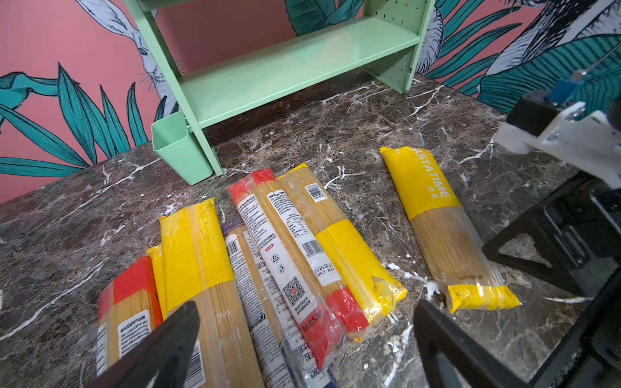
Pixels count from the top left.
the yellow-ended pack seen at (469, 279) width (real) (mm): 78
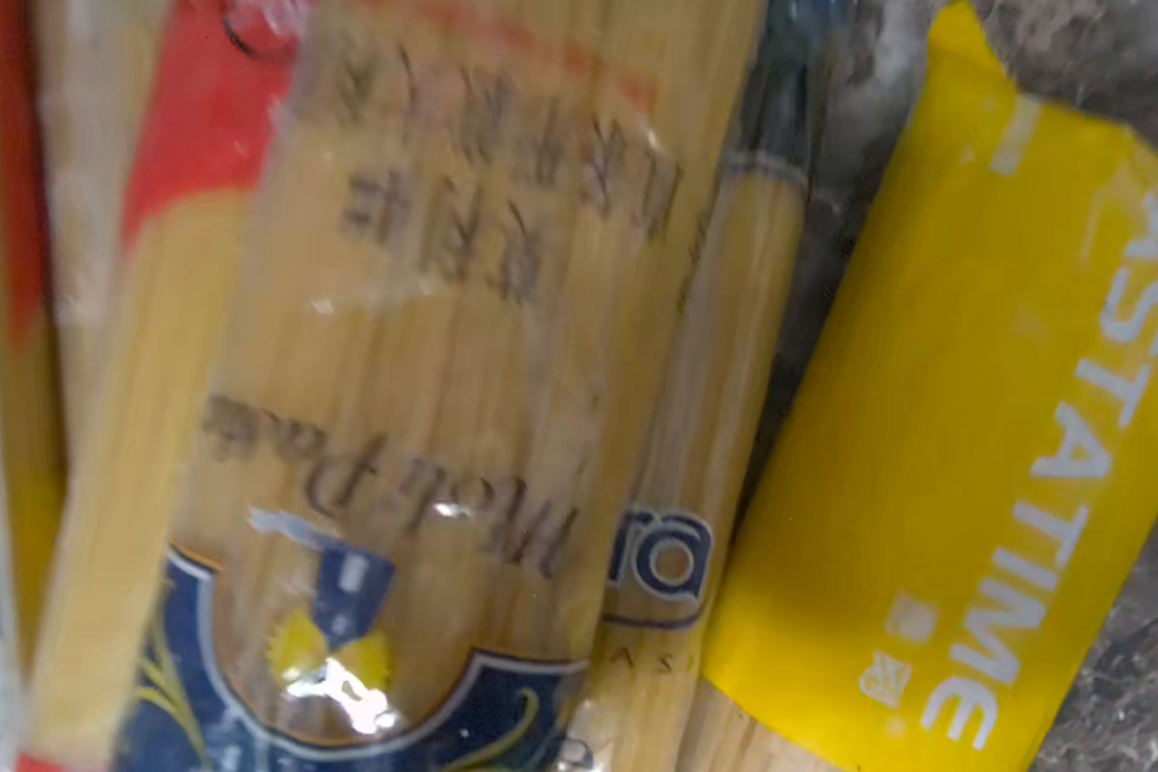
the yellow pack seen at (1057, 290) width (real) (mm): 79
